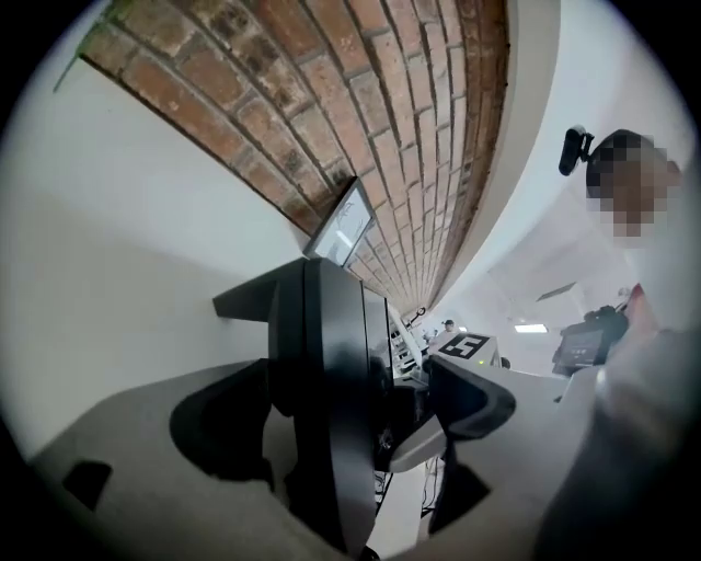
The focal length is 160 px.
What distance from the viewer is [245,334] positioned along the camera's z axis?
169 millimetres

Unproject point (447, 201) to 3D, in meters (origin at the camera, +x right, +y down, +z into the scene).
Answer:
(0.378, -0.304, 0.560)

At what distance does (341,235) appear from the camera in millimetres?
380

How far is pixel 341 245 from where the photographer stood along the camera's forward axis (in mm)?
401

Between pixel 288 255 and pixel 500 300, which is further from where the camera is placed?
pixel 500 300

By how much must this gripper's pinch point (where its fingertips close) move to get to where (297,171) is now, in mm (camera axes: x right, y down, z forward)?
(-110, -256, 163)

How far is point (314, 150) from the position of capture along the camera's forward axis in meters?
0.252

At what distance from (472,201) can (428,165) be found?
0.436m

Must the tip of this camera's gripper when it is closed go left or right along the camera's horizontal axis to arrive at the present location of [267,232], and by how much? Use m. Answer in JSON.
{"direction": "left", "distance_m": 0.155}

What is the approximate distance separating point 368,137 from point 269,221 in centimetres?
25.4

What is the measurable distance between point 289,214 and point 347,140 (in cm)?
19.6

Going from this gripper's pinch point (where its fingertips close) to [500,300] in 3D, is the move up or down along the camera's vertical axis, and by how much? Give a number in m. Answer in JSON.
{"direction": "down", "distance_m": 0.437}

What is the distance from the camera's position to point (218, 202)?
181 mm

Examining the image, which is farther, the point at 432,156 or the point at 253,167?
the point at 432,156

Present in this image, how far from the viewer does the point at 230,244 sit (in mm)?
192

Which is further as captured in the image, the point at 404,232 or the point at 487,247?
the point at 487,247

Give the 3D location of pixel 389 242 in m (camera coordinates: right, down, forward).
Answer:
(0.151, -0.142, 0.636)

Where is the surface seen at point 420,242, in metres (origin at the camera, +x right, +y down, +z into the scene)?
(0.335, -0.174, 0.759)

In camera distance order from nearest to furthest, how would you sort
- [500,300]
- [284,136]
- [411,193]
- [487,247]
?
[284,136], [411,193], [487,247], [500,300]

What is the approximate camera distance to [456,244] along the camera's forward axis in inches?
40.66

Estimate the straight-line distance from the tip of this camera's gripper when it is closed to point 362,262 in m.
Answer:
0.579

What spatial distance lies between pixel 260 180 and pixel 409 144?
1.086 feet

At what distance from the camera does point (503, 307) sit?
280.9 cm

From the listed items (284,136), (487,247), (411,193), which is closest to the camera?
(284,136)

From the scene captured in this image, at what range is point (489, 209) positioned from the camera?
0.585 meters

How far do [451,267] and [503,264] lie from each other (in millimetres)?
2712

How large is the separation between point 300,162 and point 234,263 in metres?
0.215
